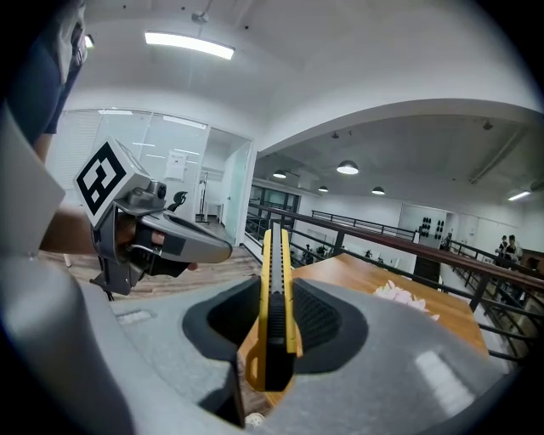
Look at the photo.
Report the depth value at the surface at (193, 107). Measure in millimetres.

1843 mm

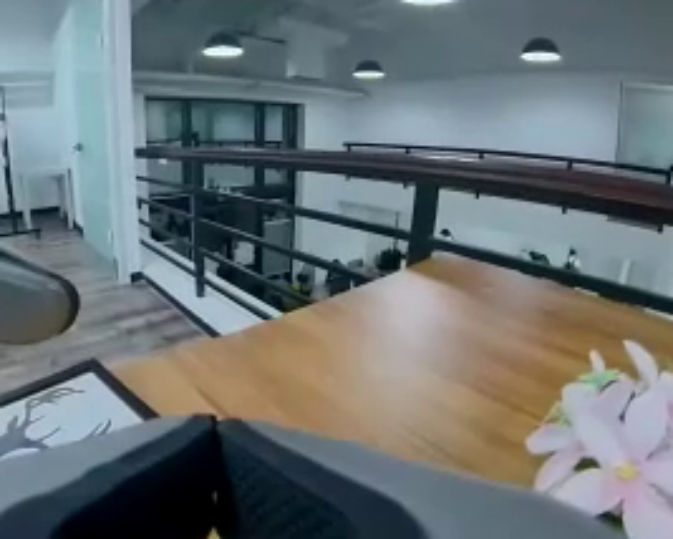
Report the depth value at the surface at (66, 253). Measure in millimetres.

2988 mm

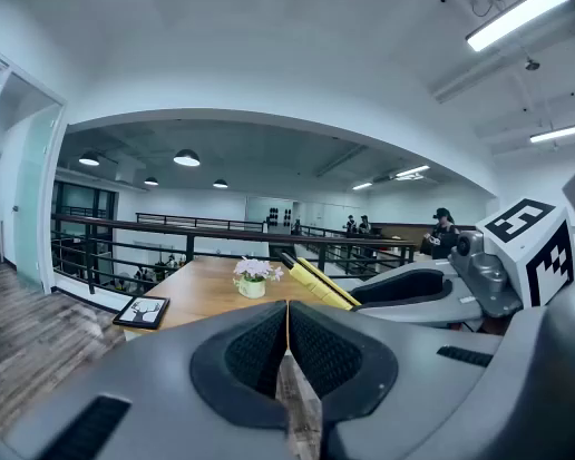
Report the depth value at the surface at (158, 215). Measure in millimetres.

5817 mm

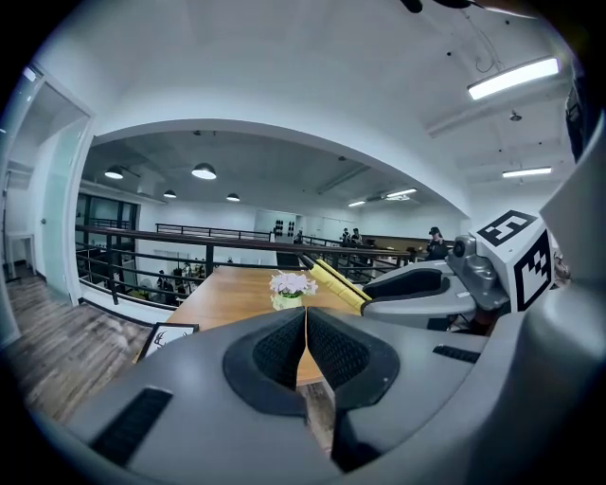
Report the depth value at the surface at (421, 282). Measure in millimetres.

133 mm

